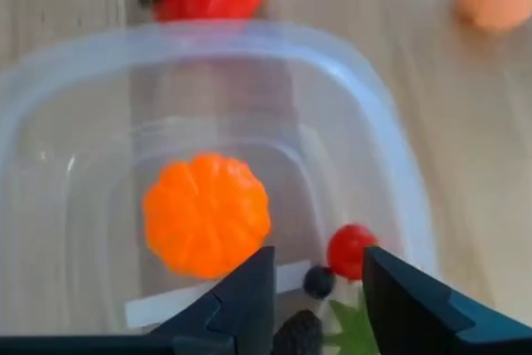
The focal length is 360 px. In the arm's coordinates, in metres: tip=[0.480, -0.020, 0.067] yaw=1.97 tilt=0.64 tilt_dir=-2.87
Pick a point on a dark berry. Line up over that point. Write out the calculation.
Dark berry: at (297, 337)
Where the gripper would land: (297, 277)
Error right in the picture ≈ -0.001 m
Error up in the picture ≈ -0.027 m
Picture right, in the arm's axes = (cos(yaw), sin(yaw)) = (cos(1.97), sin(1.97)) = (-0.389, 0.921)
Picture up, in the arm's axes = (-sin(yaw), cos(yaw)) = (-0.921, -0.389)
Move = error right × picture right + error up × picture up = -0.001 × (-0.389, 0.921) + (-0.027) × (-0.921, -0.389) = (0.025, 0.010) m
Target = tip + move = (0.480, -0.020) + (0.025, 0.010) = (0.505, -0.010) m
Distance to move = √(0.025² + 0.010²) = 0.027 m
Lined up to begin with (within 0.02 m)? 0.027 ≥ 0.02, so no
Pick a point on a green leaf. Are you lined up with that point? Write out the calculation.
Green leaf: at (355, 330)
Where the gripper would land: (297, 277)
Error right in the picture ≈ 0.028 m
Error up in the picture ≈ -0.025 m
Picture right, in the arm's axes = (cos(yaw), sin(yaw)) = (cos(1.97), sin(1.97)) = (-0.389, 0.921)
Picture up, in the arm's axes = (-sin(yaw), cos(yaw)) = (-0.921, -0.389)
Move = error right × picture right + error up × picture up = 0.028 × (-0.389, 0.921) + (-0.025) × (-0.921, -0.389) = (0.012, 0.036) m
Target = tip + move = (0.480, -0.020) + (0.012, 0.036) = (0.492, 0.016) m
Distance to move = √(0.012² + 0.036²) = 0.038 m
Lined up (within 0.02 m)? 0.038 ≥ 0.02, so no
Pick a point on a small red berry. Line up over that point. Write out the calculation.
Small red berry: at (349, 250)
Where the gripper would land: (297, 277)
Error right in the picture ≈ 0.021 m
Error up in the picture ≈ 0.012 m
Picture right, in the arm's axes = (cos(yaw), sin(yaw)) = (cos(1.97), sin(1.97)) = (-0.389, 0.921)
Picture up, in the arm's axes = (-sin(yaw), cos(yaw)) = (-0.921, -0.389)
Move = error right × picture right + error up × picture up = 0.021 × (-0.389, 0.921) + 0.012 × (-0.921, -0.389) = (-0.019, 0.015) m
Target = tip + move = (0.480, -0.020) + (-0.019, 0.015) = (0.461, -0.005) m
Distance to move = √((-0.019)² + 0.015²) = 0.024 m
Lined up to begin with (within 0.02 m)? 0.024 ≥ 0.02, so no
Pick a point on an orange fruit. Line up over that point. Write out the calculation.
Orange fruit: at (206, 215)
Where the gripper would land: (297, 277)
Error right in the picture ≈ -0.041 m
Error up in the picture ≈ 0.021 m
Picture right, in the arm's axes = (cos(yaw), sin(yaw)) = (cos(1.97), sin(1.97)) = (-0.389, 0.921)
Picture up, in the arm's axes = (-sin(yaw), cos(yaw)) = (-0.921, -0.389)
Move = error right × picture right + error up × picture up = -0.041 × (-0.389, 0.921) + 0.021 × (-0.921, -0.389) = (-0.003, -0.046) m
Target = tip + move = (0.480, -0.020) + (-0.003, -0.046) = (0.477, -0.066) m
Distance to move = √((-0.003)² + (-0.046)²) = 0.046 m
Lined up to begin with (within 0.02 m)? 0.046 ≥ 0.02, so no
